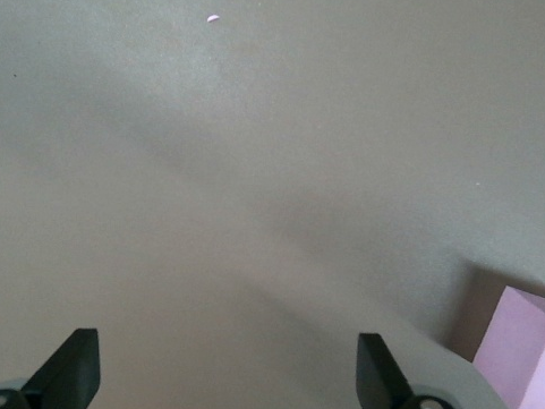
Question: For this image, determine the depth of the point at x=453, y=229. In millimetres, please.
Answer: Approximately 311 mm.

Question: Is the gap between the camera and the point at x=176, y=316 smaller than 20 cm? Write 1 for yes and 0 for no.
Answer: 0

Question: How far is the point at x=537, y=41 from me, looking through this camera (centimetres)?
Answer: Approximately 29.0 cm.

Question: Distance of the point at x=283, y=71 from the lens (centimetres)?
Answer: Approximately 29.7 cm.

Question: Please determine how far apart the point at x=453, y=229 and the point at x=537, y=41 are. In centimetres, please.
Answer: Approximately 13.6 cm.

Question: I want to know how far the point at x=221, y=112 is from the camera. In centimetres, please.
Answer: Approximately 30.3 cm.

